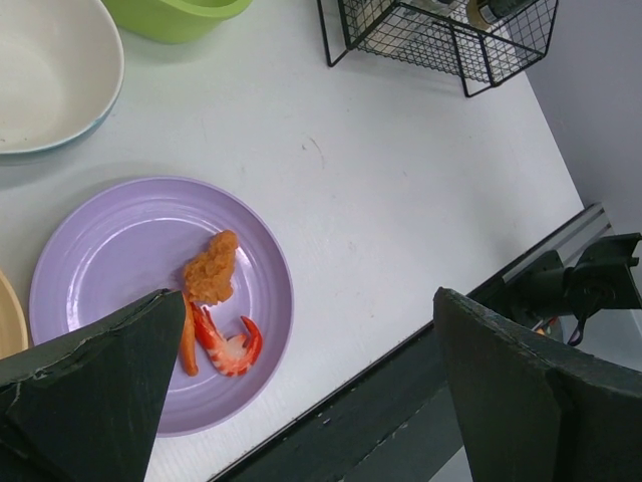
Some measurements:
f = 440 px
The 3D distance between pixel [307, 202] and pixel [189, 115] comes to 140 millimetres.
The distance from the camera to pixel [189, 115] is 401 millimetres.
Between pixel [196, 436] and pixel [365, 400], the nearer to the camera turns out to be pixel [196, 436].
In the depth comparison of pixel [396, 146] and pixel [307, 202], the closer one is pixel [307, 202].
